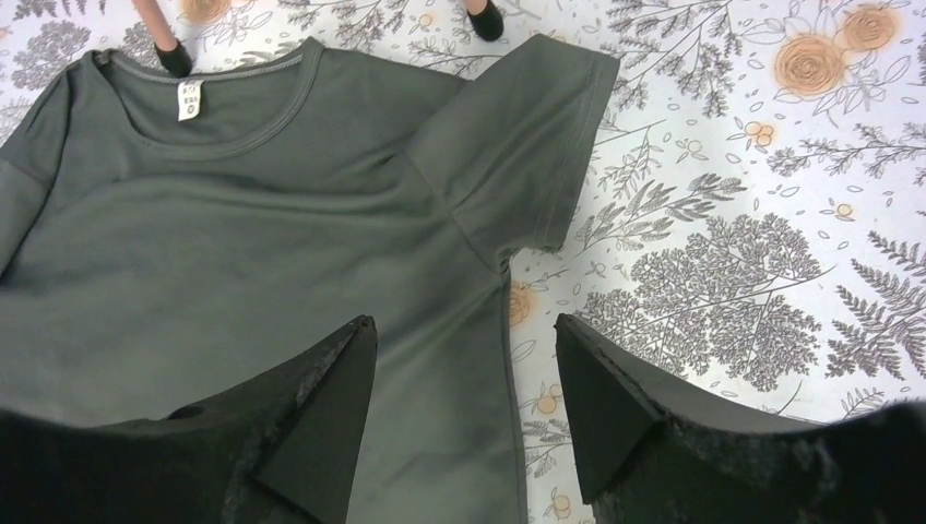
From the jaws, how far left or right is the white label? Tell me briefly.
For the white label: 8.2 inches to the left.

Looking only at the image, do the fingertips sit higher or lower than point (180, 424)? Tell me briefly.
The fingertips are higher in the image.

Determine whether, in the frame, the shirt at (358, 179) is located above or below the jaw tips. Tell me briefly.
The shirt at (358, 179) appears above the jaw tips in the frame.

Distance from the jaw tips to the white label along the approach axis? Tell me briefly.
The white label is 9.6 inches ahead.

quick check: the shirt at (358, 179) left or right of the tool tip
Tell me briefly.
The shirt? left.

